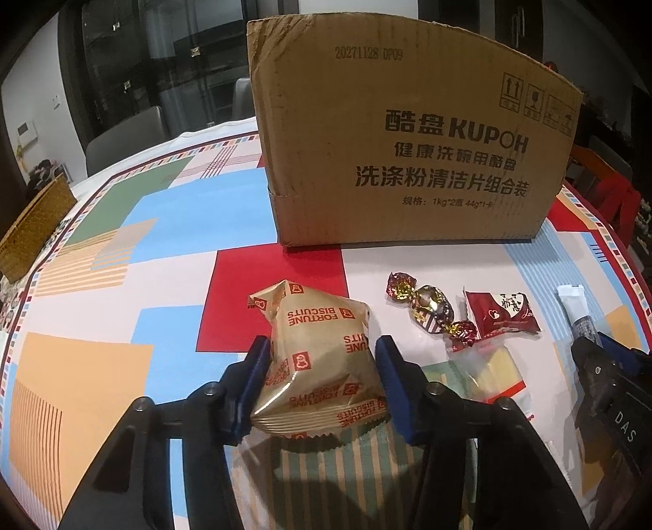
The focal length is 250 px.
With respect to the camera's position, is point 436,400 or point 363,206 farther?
point 363,206

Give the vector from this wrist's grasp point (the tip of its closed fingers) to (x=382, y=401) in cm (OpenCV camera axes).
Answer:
(2.5, 1.8, -3.5)

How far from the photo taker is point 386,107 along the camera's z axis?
0.330ft

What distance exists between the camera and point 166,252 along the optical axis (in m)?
0.190

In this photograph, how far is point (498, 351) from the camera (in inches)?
4.35

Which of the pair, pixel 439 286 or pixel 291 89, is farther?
pixel 439 286

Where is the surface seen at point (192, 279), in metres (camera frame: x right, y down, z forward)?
(-0.097, 0.001, 0.168)

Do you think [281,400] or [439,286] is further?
[439,286]

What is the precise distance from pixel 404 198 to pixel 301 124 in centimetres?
7.5

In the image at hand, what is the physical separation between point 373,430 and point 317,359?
2.08 inches

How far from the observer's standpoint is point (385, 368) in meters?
0.094

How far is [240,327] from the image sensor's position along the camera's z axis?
0.141 metres

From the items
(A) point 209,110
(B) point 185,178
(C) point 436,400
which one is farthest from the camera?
(A) point 209,110

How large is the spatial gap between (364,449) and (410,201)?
14.1 cm

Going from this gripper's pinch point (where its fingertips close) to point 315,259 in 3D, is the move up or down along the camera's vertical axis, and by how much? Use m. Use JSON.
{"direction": "up", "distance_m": 0.047}

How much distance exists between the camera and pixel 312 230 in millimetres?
161

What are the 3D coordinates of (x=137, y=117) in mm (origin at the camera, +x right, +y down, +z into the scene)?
(-583, -503, 501)

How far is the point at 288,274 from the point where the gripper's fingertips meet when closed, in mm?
55

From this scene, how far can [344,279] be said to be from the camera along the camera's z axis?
161 millimetres

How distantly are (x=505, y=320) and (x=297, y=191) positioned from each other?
0.467ft

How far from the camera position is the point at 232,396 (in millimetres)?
72

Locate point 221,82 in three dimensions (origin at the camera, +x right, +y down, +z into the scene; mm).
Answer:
(-1218, -2319, 2139)

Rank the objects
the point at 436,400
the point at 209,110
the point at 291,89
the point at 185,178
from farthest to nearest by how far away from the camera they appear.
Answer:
1. the point at 209,110
2. the point at 185,178
3. the point at 291,89
4. the point at 436,400

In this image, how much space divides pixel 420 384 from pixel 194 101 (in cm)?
162.3

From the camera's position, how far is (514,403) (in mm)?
60

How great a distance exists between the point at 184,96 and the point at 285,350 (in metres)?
1.614

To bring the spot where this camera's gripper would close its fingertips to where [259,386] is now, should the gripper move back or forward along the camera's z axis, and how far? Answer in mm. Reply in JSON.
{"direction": "back", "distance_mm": 44}
